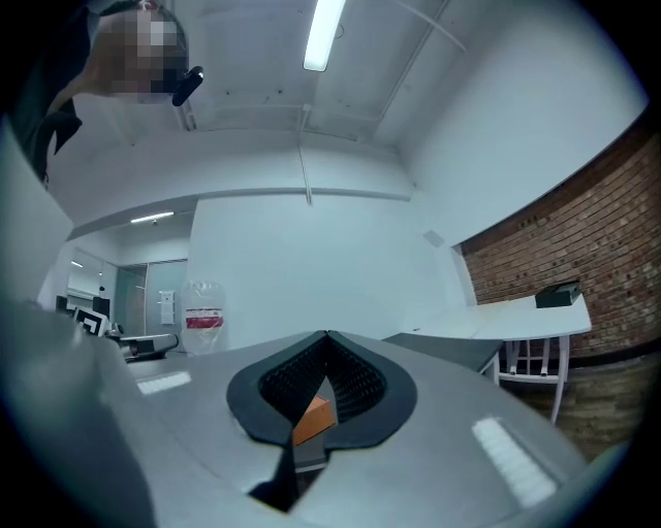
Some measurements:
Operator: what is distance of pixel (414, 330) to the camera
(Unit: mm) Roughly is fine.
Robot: about 1030 millimetres
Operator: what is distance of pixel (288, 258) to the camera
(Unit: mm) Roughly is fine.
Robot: about 1066 millimetres
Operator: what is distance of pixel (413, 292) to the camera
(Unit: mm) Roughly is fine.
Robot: about 1211 millimetres
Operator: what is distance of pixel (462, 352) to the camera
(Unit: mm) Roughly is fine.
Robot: about 493 millimetres
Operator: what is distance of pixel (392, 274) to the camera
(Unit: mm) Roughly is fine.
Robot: about 1220 millimetres
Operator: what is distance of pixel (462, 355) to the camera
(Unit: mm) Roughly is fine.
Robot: about 471 millimetres
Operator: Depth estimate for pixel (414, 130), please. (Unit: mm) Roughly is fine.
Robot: about 1406 millimetres
